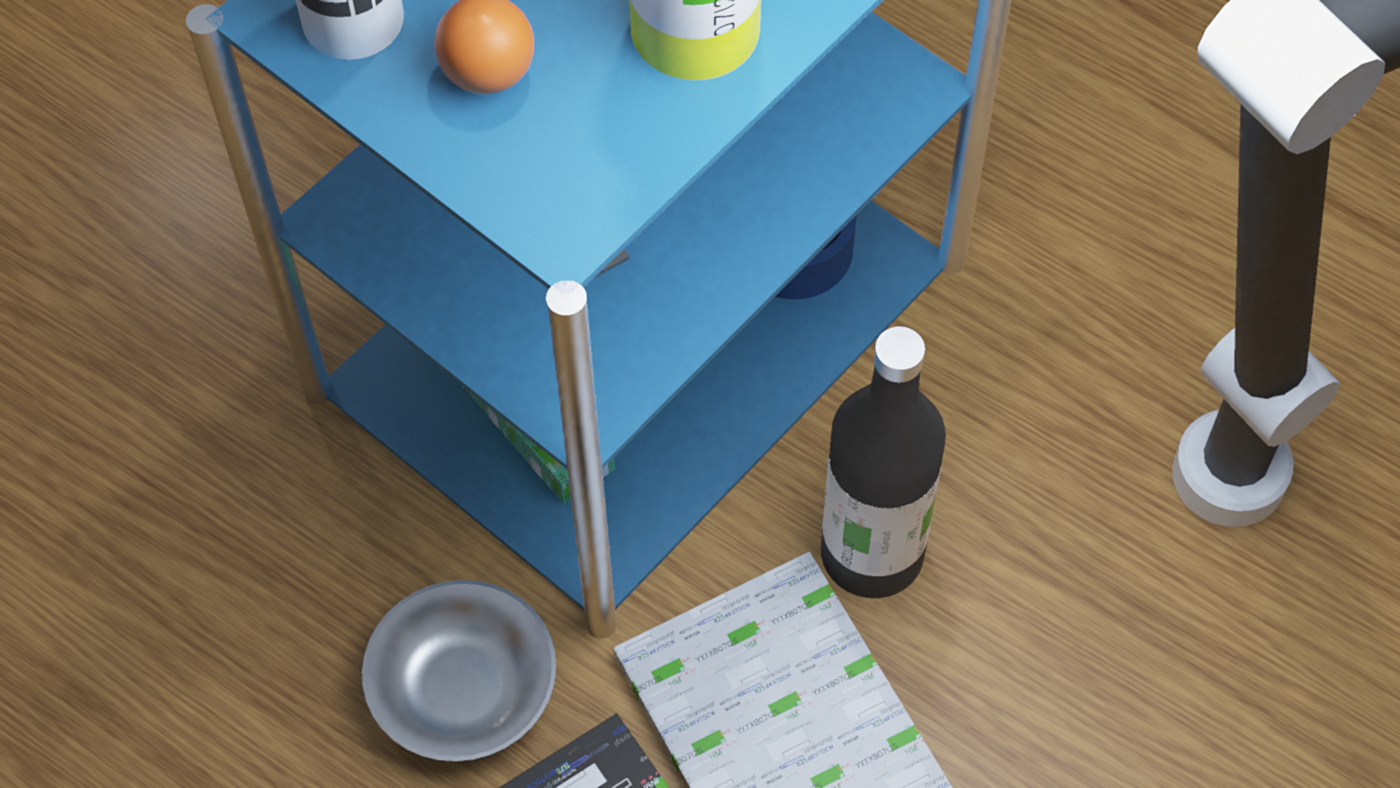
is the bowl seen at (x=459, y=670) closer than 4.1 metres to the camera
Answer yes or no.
Yes
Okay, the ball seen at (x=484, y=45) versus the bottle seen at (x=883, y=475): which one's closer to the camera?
The ball
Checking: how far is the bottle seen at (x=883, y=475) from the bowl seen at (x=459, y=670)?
0.35 metres
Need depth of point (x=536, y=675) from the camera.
1.70 metres
